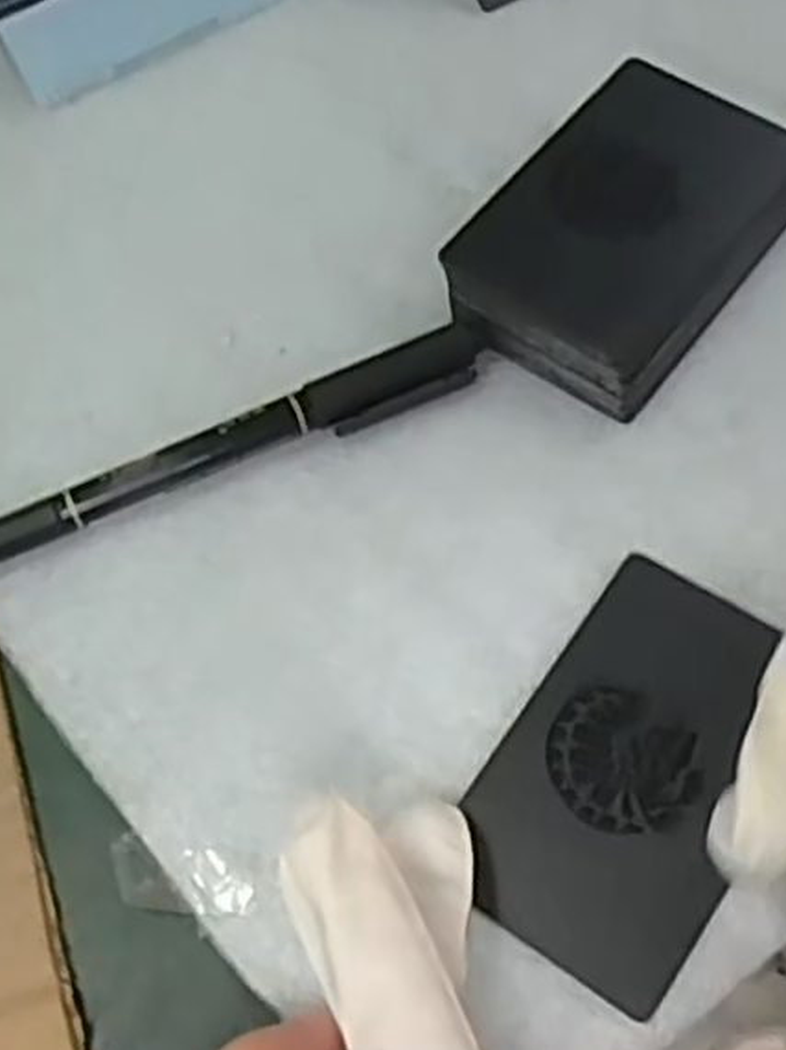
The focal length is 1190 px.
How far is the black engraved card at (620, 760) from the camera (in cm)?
24.7
